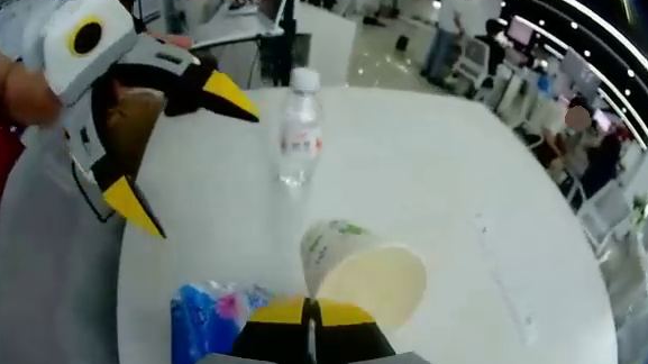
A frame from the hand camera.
In the real world, how wide is the bottle?
A) 1.1 inches
B) 2.1 inches
C) 0.6 inches
D) 0.3 inches
B
What's the distance from my viewpoint to the paper cup?
A) 4.5 inches
B) 2.1 inches
C) 9.4 inches
D) 19.7 inches
A
Estimate, in the real 3D scene, the distance from the paper cup at (363, 271) to the bottle at (300, 117).
A) 34.3 inches
B) 17.1 inches
C) 8.6 inches
D) 4.3 inches
C
